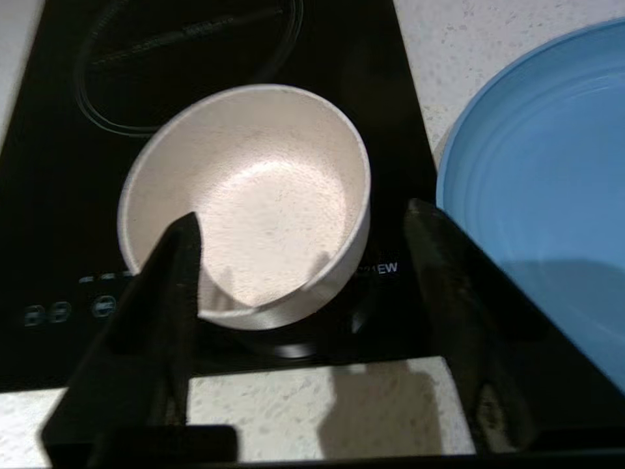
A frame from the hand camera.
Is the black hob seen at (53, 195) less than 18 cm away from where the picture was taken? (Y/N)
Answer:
N
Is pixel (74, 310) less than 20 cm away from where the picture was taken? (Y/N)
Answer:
N
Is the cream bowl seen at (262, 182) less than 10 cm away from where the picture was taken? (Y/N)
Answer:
N
